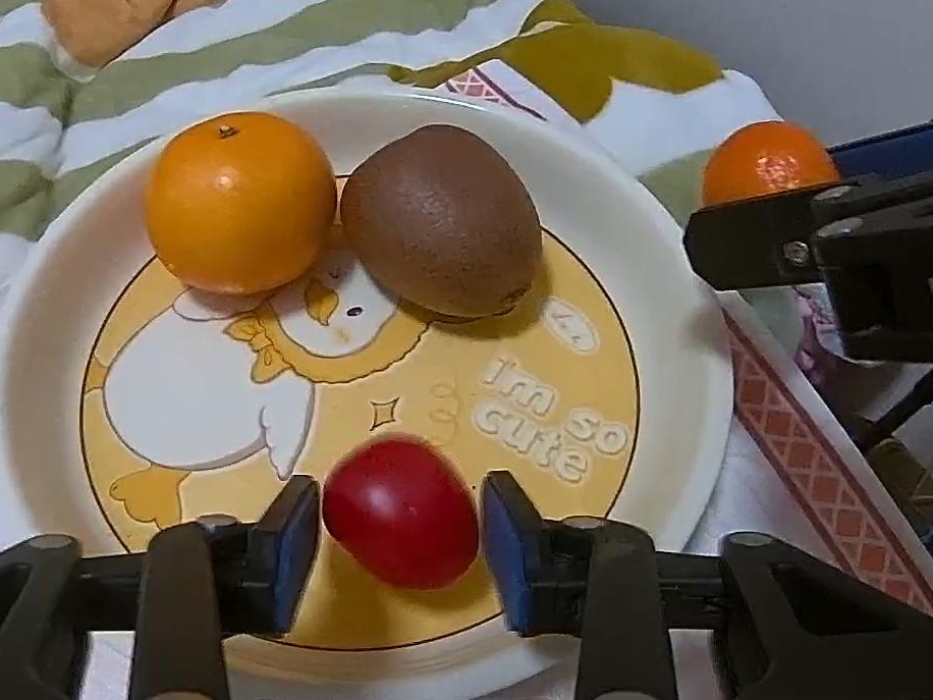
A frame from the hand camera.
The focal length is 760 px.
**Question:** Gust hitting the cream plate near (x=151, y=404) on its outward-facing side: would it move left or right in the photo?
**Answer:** right

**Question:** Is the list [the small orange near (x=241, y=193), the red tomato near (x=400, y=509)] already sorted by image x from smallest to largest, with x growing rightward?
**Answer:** yes

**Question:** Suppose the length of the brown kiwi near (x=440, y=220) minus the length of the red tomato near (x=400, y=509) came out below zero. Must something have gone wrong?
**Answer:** yes

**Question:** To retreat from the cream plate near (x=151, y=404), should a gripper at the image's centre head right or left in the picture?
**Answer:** right

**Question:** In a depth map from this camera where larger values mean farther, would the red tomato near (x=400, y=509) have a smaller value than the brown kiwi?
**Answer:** yes

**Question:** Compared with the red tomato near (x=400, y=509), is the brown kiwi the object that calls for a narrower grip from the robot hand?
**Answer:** no

